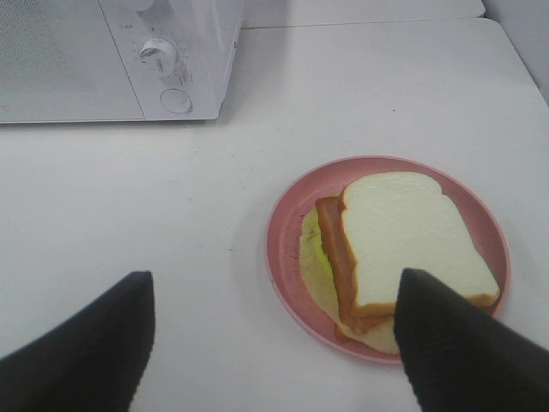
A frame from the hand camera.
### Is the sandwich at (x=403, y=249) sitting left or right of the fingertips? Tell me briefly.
right

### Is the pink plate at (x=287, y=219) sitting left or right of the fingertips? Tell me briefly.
right

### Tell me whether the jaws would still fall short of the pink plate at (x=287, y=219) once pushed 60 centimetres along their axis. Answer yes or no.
No.

